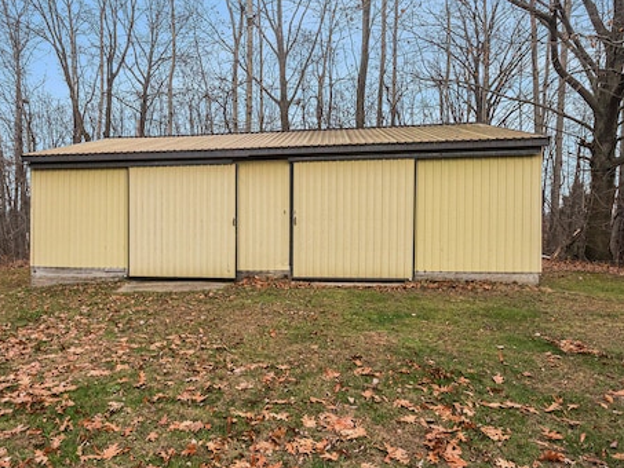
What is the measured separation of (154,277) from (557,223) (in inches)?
502

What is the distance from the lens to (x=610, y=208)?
1089 cm

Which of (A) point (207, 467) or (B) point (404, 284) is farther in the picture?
(B) point (404, 284)

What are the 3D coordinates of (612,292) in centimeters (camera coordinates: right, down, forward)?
(464, 90, 721)

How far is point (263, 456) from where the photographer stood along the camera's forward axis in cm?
261

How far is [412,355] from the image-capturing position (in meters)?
4.26

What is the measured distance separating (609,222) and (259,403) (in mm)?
10826

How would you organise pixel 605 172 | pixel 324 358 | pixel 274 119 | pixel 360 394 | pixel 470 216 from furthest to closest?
pixel 274 119 → pixel 605 172 → pixel 470 216 → pixel 324 358 → pixel 360 394

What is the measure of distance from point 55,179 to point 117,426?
6399mm

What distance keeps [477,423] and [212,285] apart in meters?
5.23

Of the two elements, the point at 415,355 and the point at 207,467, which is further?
the point at 415,355

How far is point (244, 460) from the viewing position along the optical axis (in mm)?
2564

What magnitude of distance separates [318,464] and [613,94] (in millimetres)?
10846

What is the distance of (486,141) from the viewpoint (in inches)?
283

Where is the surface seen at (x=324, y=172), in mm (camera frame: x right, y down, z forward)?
(194, -1097, 7520)

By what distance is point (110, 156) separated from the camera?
24.5 feet

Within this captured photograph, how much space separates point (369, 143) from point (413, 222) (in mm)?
1548

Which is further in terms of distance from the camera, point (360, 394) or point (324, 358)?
point (324, 358)

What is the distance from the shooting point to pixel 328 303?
6136 mm

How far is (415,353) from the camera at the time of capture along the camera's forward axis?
433 cm

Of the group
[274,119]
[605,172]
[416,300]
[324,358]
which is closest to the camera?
[324,358]

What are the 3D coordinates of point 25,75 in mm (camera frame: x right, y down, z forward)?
(-12011, -6667, 16189)

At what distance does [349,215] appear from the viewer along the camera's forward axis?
7.53 m
